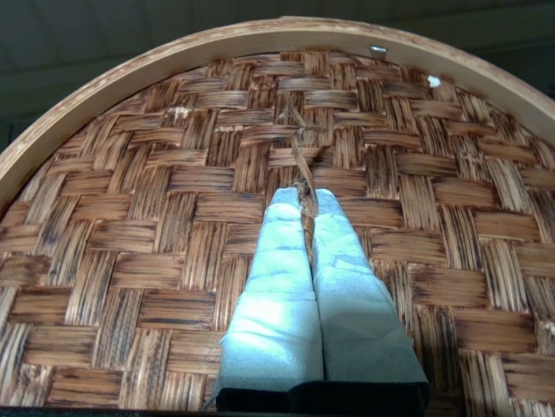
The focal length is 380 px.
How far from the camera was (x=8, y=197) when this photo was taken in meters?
0.155

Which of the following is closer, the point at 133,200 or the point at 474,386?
the point at 474,386

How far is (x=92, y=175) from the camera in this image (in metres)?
0.158

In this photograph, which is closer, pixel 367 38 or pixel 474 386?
pixel 474 386

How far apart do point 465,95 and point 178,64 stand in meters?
0.138

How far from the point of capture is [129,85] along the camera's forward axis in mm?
181

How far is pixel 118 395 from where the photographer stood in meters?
0.112

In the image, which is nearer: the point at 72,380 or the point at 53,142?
the point at 72,380

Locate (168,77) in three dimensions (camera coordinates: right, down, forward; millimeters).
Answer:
(-55, -66, 189)

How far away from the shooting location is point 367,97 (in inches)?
6.93

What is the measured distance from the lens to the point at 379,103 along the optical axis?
0.572ft

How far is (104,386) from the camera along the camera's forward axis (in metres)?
0.114

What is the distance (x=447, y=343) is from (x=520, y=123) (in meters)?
0.107

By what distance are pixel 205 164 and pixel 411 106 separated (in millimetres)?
97

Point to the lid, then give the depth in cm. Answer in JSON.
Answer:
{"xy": [132, 231], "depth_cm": 14.3}

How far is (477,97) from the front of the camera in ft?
0.573

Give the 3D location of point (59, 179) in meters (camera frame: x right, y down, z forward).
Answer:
(-0.093, -0.012, 0.159)

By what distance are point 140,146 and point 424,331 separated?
13.4cm
